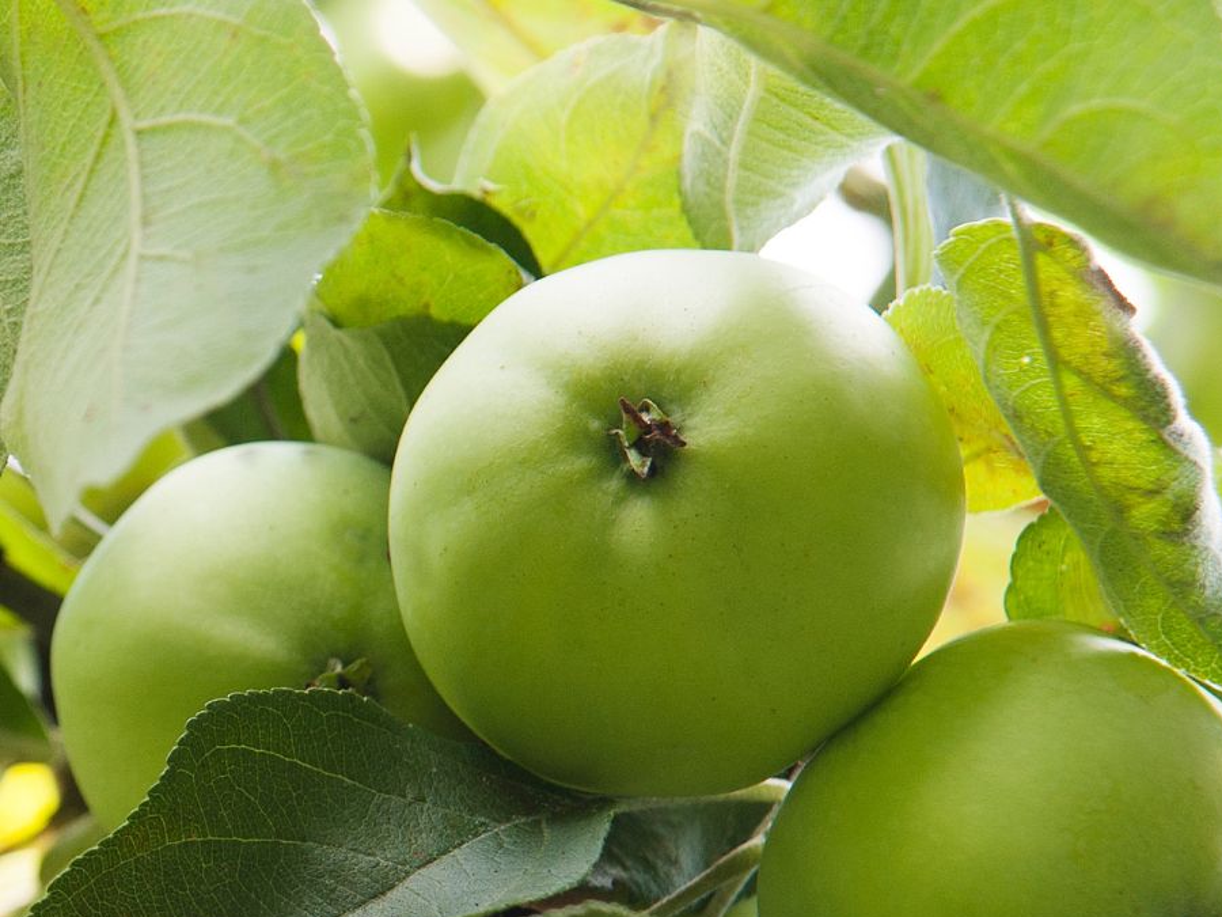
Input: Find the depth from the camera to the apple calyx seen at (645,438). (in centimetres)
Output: 31.1 centimeters.
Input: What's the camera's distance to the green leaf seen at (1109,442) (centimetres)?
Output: 31.9 centimeters.
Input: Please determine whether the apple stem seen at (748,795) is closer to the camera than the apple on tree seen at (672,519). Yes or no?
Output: No.
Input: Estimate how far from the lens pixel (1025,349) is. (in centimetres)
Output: 32.6 centimeters.
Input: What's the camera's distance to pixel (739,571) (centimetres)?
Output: 31.2 centimeters.
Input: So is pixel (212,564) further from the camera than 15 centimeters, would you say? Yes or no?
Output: Yes.
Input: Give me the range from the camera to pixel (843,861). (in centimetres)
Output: 32.4 centimeters.
